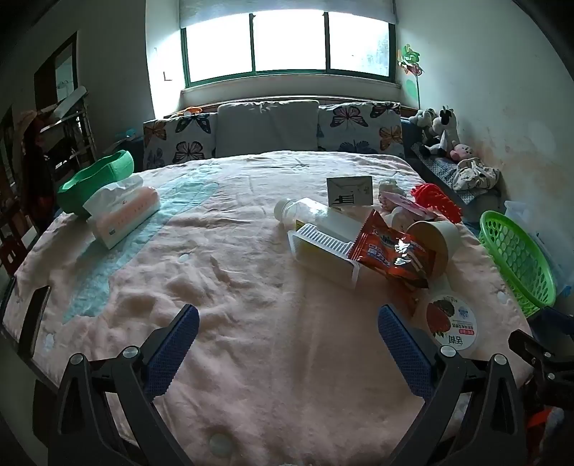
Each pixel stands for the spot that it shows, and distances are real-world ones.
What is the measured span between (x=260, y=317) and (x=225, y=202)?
0.265m

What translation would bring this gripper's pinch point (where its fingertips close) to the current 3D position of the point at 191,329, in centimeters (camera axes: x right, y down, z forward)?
(-4.8, 0.9, -3.1)

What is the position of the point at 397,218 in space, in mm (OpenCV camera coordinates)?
(149, -34, 267)

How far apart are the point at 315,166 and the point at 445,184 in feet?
3.115

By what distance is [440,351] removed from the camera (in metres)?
0.061

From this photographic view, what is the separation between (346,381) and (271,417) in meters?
0.073

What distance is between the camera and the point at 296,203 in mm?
315

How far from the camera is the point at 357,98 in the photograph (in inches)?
63.64

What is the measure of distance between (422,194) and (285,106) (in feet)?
3.326

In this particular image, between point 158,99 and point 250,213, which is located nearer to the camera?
point 250,213

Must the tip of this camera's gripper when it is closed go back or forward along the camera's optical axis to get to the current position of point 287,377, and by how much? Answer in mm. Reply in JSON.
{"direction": "forward", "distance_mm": 42}

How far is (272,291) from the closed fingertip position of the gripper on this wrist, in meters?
0.120

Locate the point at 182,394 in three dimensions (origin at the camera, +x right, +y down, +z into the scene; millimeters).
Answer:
(-96, 140, 154)

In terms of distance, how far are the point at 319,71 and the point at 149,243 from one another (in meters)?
2.112

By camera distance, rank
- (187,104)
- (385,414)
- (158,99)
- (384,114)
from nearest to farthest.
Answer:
(385,414)
(384,114)
(158,99)
(187,104)

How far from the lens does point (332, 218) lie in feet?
0.957

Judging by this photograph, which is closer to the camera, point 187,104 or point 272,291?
point 272,291

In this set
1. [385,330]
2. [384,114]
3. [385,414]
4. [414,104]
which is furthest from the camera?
[414,104]

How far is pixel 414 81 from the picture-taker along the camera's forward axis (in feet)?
3.633

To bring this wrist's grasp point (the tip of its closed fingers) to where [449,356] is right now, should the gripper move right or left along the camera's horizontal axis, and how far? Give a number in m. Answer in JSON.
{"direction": "right", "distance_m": 0.061}

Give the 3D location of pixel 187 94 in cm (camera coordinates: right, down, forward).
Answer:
(-91.9, -139.4, 155.1)

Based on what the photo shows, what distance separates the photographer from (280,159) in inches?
22.63

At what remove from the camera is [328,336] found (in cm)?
20.3

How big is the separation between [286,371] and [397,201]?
26.0cm

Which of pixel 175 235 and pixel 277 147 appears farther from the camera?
pixel 277 147

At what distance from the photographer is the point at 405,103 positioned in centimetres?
147.3

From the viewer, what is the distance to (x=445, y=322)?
179 millimetres
